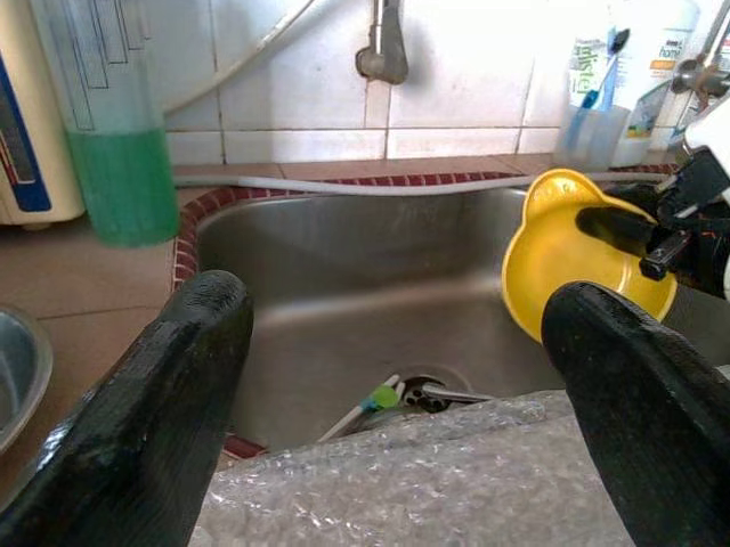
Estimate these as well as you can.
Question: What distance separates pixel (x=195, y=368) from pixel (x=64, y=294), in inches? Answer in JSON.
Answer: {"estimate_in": 10.4}

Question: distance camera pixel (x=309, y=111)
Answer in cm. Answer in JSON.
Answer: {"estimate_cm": 51.3}

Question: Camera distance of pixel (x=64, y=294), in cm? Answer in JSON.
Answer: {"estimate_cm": 28.0}

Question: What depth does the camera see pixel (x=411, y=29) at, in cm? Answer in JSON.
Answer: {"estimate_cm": 50.8}

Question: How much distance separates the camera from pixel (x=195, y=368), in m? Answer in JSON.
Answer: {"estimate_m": 0.071}

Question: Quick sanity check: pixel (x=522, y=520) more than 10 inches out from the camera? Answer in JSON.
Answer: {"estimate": false}

